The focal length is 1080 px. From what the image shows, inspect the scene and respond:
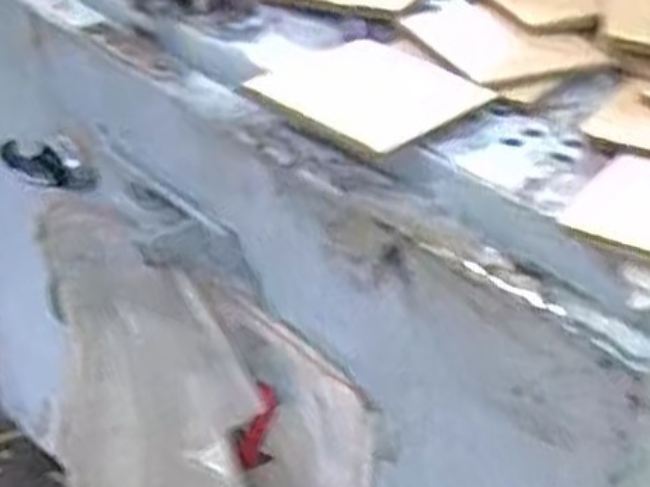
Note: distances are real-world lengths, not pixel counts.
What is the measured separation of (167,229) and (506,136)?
147 mm

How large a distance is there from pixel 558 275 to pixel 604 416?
1.74 inches

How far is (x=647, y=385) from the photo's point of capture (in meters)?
0.308

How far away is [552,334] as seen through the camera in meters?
0.324

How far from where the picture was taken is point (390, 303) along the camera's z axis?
15.00 inches

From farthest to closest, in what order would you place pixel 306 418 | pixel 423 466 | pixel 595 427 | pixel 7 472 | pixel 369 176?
pixel 7 472 → pixel 306 418 → pixel 423 466 → pixel 369 176 → pixel 595 427

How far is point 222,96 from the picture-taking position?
0.407 meters

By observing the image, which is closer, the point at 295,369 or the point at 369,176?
the point at 369,176

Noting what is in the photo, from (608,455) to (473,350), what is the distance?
5.7cm

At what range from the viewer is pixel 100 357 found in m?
0.500

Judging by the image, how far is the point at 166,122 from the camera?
437 mm

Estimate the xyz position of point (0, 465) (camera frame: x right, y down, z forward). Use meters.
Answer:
(-0.280, 0.191, 0.948)

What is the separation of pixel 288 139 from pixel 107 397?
0.636ft

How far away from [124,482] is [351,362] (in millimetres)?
189

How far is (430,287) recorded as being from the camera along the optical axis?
1.182ft

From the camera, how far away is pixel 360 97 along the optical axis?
390mm

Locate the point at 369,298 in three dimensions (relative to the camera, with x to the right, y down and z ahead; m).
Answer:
(0.016, 0.020, 0.389)

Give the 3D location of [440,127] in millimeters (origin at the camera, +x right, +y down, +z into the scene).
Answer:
(41, -41, 382)

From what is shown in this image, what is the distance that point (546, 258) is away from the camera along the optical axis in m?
0.329

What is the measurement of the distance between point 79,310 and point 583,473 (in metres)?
0.263

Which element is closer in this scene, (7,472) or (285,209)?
(285,209)

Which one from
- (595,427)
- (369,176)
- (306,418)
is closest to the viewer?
(595,427)

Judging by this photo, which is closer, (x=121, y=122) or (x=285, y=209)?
(x=285, y=209)
